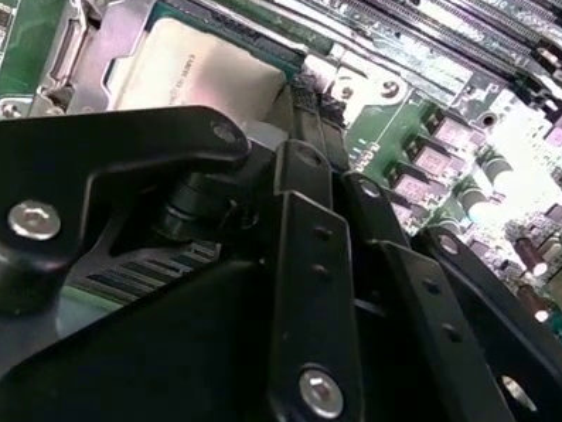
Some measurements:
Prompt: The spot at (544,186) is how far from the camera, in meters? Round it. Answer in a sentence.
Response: Relative to the camera, the spot at (544,186) sits at a depth of 0.18 meters.

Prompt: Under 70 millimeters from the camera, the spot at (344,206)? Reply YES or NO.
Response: NO

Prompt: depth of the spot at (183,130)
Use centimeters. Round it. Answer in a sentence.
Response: The z-distance from the camera to the spot at (183,130) is 10 centimeters.

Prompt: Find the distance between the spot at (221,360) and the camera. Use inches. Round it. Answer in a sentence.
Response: The range from the camera to the spot at (221,360) is 3 inches.

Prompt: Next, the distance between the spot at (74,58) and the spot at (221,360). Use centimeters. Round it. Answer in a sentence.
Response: The 3D distance between the spot at (74,58) and the spot at (221,360) comes to 11 centimeters.

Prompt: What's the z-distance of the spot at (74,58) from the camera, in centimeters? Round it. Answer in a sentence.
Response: The spot at (74,58) has a depth from the camera of 14 centimeters.

